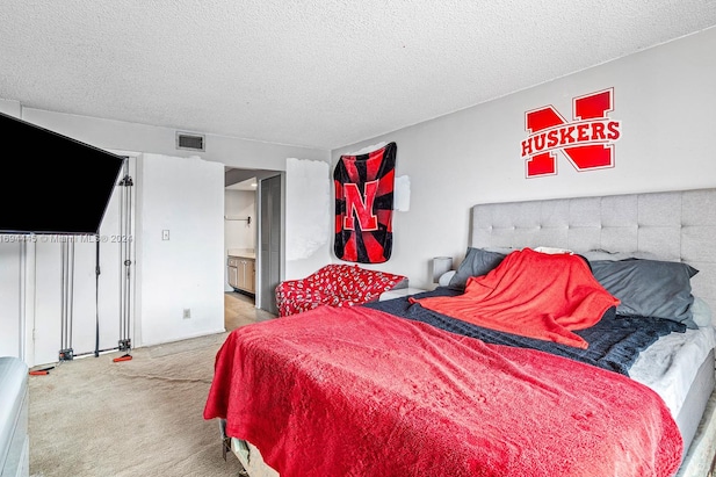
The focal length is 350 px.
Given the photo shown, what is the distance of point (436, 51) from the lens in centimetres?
229

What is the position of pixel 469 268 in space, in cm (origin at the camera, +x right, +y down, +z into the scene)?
(92, 25, 289)

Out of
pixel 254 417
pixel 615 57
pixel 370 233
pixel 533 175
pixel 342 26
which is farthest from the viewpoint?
pixel 370 233

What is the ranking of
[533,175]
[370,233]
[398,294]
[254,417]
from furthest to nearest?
1. [370,233]
2. [398,294]
3. [533,175]
4. [254,417]

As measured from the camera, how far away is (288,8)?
184 cm

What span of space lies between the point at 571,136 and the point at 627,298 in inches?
49.2

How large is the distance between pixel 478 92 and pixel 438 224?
129cm

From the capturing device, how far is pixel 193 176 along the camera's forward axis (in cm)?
405

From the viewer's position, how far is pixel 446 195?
3.54 m

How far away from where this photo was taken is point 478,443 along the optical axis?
33.3 inches

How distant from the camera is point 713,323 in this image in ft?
6.62

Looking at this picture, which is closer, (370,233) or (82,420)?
(82,420)

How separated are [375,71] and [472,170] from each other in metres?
1.32

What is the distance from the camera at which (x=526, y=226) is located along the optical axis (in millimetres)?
2805

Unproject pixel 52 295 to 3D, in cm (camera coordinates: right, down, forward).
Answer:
(-302, 56, 343)

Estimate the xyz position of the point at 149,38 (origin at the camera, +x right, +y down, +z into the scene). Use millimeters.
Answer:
(-1264, -1208, 2106)

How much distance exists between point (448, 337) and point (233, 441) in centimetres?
113

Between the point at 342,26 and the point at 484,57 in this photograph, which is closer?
the point at 342,26

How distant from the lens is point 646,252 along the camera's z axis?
220 cm

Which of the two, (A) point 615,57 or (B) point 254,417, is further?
(A) point 615,57

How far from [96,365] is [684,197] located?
188 inches

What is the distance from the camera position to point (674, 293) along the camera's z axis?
1.91 metres

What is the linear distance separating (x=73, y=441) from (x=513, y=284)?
2882mm
